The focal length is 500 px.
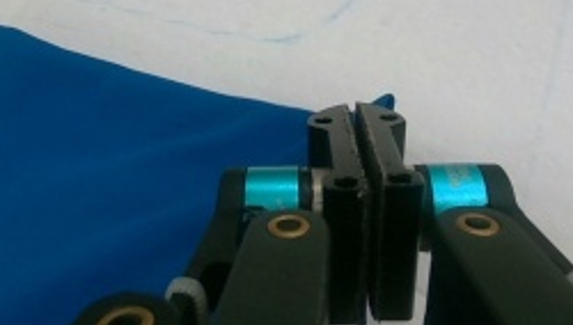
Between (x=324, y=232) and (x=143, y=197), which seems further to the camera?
(x=143, y=197)

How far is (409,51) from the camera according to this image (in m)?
0.169

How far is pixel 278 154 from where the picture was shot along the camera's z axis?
156mm

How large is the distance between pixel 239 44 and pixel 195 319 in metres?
0.131

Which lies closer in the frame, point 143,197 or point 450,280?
point 450,280

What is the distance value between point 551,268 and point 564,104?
10.8 cm

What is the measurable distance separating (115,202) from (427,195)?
10.4 cm

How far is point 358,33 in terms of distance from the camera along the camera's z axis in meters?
0.176

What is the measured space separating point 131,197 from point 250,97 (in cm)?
5.1

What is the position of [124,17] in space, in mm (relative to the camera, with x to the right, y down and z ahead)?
(-64, -58, 198)

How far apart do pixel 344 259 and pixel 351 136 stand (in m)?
0.028

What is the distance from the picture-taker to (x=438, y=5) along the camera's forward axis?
17.6 cm

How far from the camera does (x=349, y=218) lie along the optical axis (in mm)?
84

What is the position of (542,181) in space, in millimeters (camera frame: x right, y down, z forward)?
(74, 6, 142)

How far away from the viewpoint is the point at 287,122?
160 mm

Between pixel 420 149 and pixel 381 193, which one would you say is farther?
pixel 420 149

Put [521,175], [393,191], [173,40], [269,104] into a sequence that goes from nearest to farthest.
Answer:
1. [393,191]
2. [521,175]
3. [269,104]
4. [173,40]

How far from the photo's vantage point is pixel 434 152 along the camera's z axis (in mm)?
152

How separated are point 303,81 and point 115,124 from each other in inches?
2.57

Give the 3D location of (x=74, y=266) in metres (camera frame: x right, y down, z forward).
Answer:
(-0.062, 0.030, 0.148)

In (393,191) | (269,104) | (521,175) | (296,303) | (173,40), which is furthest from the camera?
(173,40)

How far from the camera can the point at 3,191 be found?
0.535 feet

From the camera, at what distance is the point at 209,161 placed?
15.9cm
